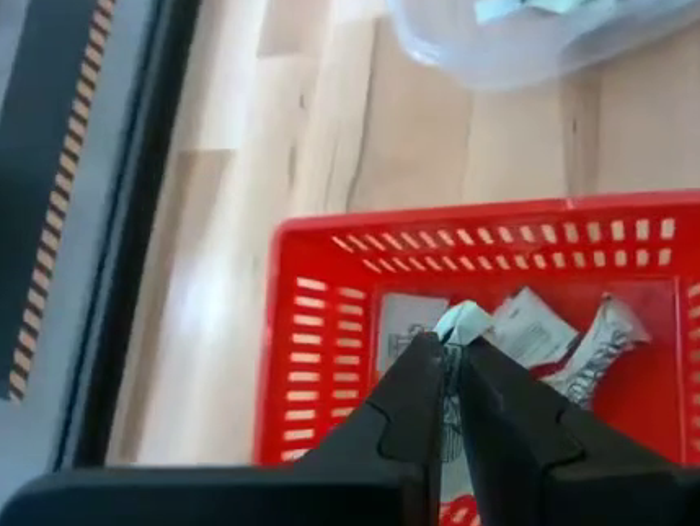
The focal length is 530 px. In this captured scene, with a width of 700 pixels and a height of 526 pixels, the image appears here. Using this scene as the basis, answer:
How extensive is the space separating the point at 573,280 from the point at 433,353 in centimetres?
11.8

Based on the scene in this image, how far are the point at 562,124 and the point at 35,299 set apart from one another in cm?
175.9

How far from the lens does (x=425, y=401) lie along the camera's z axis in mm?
74

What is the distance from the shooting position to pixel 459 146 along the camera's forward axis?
0.230 m

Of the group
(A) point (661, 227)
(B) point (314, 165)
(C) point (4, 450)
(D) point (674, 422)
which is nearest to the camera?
(A) point (661, 227)

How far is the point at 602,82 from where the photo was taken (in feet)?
0.669

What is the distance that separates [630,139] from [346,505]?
0.667 ft

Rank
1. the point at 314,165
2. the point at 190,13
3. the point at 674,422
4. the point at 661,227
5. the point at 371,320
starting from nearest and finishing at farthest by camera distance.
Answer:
the point at 661,227, the point at 674,422, the point at 371,320, the point at 314,165, the point at 190,13

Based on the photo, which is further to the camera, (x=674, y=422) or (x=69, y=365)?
(x=69, y=365)

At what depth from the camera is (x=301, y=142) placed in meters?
0.272

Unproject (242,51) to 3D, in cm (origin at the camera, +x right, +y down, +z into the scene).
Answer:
(-6.0, -11.9, 30.5)

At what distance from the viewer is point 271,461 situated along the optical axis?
0.613 feet

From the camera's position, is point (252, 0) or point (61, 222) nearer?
point (252, 0)

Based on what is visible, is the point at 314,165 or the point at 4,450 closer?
the point at 314,165

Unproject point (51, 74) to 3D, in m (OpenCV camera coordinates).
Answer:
(-0.984, -0.625, 1.852)

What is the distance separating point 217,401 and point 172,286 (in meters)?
0.069

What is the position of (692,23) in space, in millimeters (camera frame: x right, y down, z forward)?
(132, -93, 191)

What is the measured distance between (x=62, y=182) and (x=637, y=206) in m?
1.837

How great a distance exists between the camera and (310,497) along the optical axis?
0.117 ft

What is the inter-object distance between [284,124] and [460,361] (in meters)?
0.214

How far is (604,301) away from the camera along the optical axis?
17.9cm

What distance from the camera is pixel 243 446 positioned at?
255 millimetres

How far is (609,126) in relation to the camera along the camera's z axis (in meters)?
0.199
